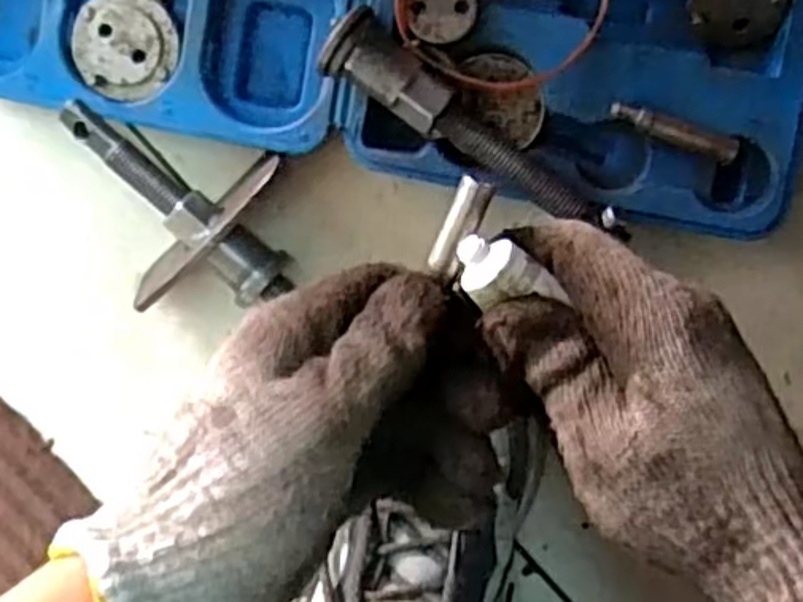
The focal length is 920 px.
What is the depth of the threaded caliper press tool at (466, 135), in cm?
39.7
